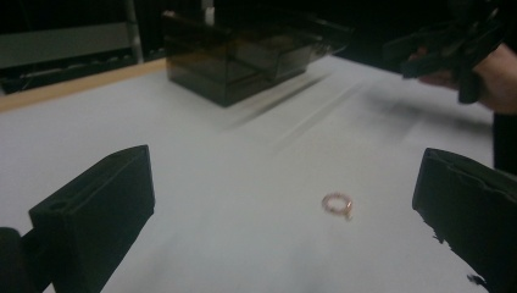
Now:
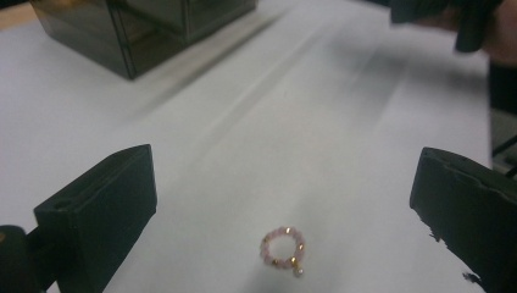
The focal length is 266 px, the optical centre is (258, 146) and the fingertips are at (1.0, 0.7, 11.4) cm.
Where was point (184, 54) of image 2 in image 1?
[258, 95]
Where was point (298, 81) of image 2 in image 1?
[340, 116]
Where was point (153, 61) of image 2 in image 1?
[239, 97]
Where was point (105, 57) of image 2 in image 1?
[210, 92]
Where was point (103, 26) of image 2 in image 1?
[217, 71]
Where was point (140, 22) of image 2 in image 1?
[242, 69]
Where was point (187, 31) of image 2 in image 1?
[277, 73]
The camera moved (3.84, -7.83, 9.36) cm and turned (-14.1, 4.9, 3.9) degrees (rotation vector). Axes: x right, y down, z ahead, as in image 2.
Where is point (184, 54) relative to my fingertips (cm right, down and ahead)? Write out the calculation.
In image 1: (258, 95)
Lens distortion: small
With the camera's turn undone = (258, 95) rotated by (14.1, -4.9, -3.9) degrees = (228, 23)
Shift in x = 228 - 184 = 44 px
Pixels from centre = 228 - 258 = -30 px
Depth = (focal length * move right - pixels from centre * move ahead) / shift = (266 * 3.84 - (-30) * 9.36) / 44 = (1021.44 - (-280.8)) / 44 = 1302.24 / 44 = 29.6 cm
Right of the camera = (x - centre x) * depth / focal length = (184 - 258) * 29.6 / 266 = -8.2 cm
Down from the camera = (y - centre y) * depth / focal length = (54 - 146) * 29.6 / 266 = -10.2 cm
Offset = (right, down, depth) - fingertips = (-8.2, -10.2, 29.6) - (1.0, 0.7, 11.4) = (-9.2, -10.9, 18.2) cm
Between the fingers? no
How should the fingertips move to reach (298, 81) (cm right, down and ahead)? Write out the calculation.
In image 1: (340, 116)
Lens distortion: small
With the camera's turn undone = (340, 116) rotated by (14.1, -4.9, -3.9) degrees = (315, 43)
Shift in y = 43 - 81 = -38 px
Pixels from centre = 43 - 146 = -103 px
Depth = (focal length * move down - pixels from centre * move ahead) / shift = (266 * (-7.83) - (-103) * 9.36) / (-38) = (-2082.78 - (-964.08)) / (-38) = -1118.7 / (-38) = 29.4 cm
Right of the camera = (x - centre x) * depth / focal length = (298 - 258) * 29.4 / 266 = 4.4 cm
Down from the camera = (y - centre y) * depth / focal length = (81 - 146) * 29.4 / 266 = -7.2 cm
Offset = (right, down, depth) - fingertips = (4.4, -7.2, 29.4) - (1.0, 0.7, 11.4) = (3.4, -7.9, 18.0) cm
Between the fingers? no
